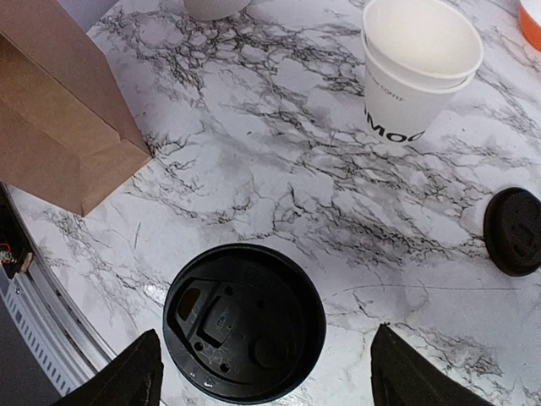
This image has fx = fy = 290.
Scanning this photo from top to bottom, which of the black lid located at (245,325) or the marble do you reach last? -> the black lid
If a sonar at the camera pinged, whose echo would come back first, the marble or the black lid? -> the black lid
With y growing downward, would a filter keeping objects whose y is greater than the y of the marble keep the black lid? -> yes
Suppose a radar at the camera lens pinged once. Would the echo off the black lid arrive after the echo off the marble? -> no
